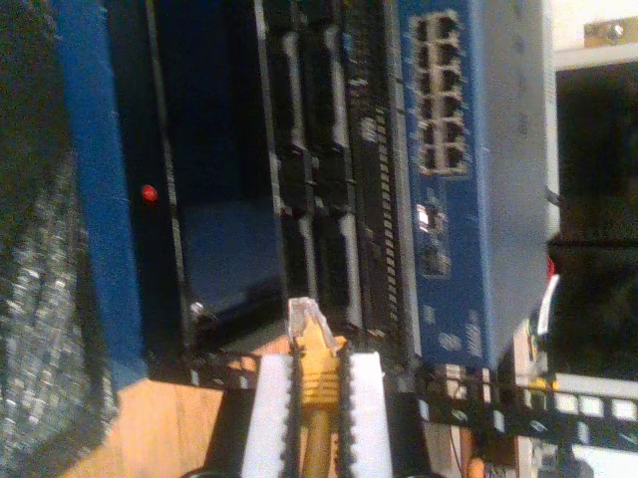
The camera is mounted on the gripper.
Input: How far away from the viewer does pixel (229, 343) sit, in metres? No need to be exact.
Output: I'd estimate 0.53 metres.
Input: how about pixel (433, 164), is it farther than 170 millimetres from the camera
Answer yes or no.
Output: yes
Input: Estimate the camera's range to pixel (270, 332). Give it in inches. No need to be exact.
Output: The depth is 23 inches.
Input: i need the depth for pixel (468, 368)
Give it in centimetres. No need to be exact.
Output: I'd estimate 37 centimetres.
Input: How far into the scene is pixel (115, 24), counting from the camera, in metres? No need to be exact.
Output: 0.44 metres, roughly.
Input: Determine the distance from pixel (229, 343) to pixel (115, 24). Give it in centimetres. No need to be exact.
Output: 27 centimetres
